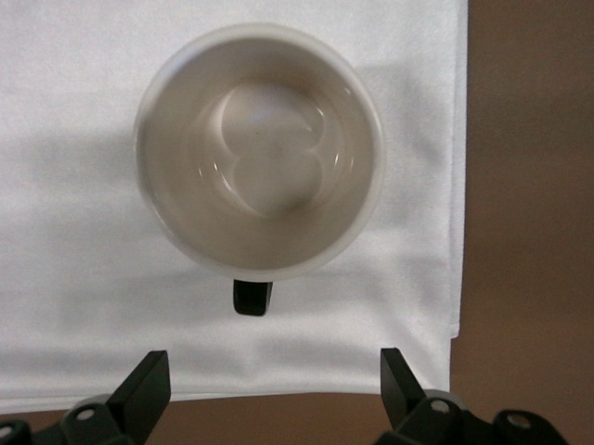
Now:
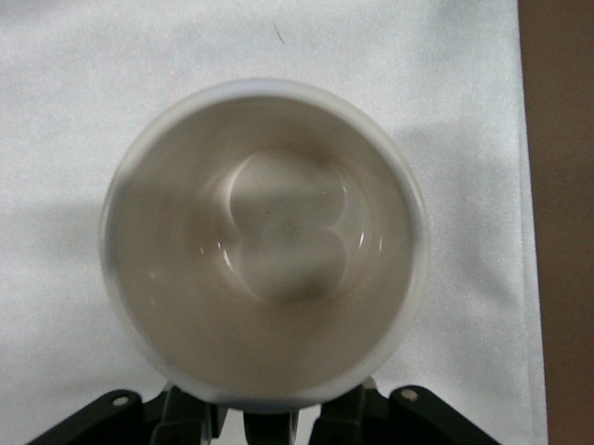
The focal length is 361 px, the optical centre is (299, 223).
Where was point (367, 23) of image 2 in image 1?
out of view
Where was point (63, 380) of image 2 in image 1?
[66, 241]
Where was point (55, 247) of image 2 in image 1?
[45, 122]
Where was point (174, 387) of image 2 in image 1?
on the gripper
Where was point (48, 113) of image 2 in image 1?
out of view
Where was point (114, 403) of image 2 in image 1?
on the gripper
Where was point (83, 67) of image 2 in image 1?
out of view
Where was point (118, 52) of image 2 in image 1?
out of view
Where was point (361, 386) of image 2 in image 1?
on the gripper
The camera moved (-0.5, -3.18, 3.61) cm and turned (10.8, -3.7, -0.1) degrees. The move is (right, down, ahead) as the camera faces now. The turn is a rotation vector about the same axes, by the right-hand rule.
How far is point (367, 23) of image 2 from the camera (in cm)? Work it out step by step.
In image 1: out of view, so can't triangulate
Estimated depth ≈ 17.4 cm
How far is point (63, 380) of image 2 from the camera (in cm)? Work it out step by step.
In image 1: (66, 241)
Lens distortion: small
Without the rotation = (66, 241) rotated by (-10.8, 3.7, 0.1) degrees = (92, 308)
Disparity in y = 308 - 380 = -72 px
Pixels from centre = 308 - 223 = 85 px
Depth = (focal length × move down - pixels from centre × move ahead) / disparity = (361 × (-3.18) - 85 × 3.61) / (-72) = (-1147.98 - 306.85) / (-72) = -1454.83 / (-72) = 20.2 cm
